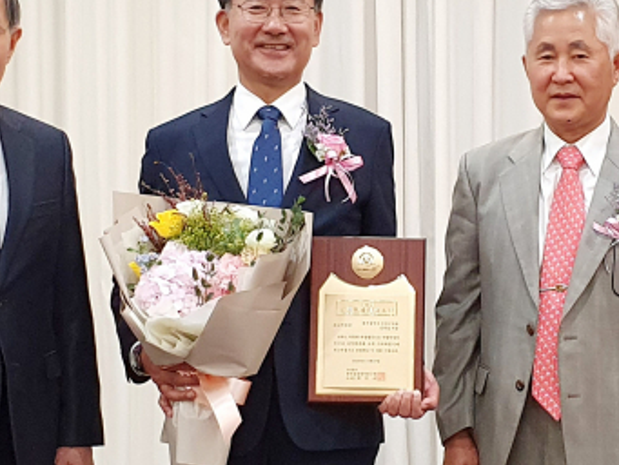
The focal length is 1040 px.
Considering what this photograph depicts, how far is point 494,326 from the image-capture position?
2.32 metres

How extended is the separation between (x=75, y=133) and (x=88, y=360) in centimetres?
172

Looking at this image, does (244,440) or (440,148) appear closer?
(244,440)

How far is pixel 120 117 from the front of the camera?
3970 mm

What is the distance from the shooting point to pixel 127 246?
2.17 metres

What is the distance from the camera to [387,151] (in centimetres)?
244

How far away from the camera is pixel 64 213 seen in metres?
2.43

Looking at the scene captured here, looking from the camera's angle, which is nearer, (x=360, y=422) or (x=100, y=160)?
(x=360, y=422)

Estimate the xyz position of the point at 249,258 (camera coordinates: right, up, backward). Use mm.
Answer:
(-118, -52, -2059)

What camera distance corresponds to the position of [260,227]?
209 cm

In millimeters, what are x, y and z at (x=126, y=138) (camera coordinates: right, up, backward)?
(-692, 354, -3980)

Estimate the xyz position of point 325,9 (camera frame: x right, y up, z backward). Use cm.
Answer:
(6, 84, -393)

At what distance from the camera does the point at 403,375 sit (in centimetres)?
218

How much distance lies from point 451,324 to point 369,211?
324 mm

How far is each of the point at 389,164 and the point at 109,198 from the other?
1.78 meters

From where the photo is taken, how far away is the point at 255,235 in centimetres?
205

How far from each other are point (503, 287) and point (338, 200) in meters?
0.42

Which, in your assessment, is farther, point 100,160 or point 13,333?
point 100,160

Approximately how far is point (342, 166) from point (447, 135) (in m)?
1.70

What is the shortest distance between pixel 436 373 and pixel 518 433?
0.24 m

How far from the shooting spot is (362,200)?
237 centimetres
